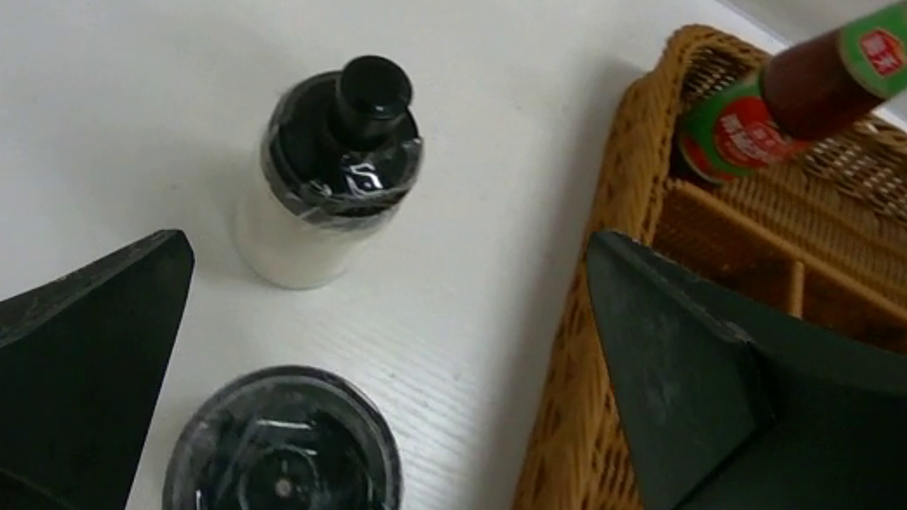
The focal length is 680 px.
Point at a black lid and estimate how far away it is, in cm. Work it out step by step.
Position in the image: (282, 484)
Endpoints: (167, 473), (399, 473)
Span in pixels = 399 - 167 = 232 px
Physical span ≈ 6.1 cm
Distance from the camera = focal length * physical span / span in pixels = 680 * 6.1 / 232 = 17.9 cm
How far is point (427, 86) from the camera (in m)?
0.40
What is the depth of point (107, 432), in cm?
11.1
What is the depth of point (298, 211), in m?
0.25
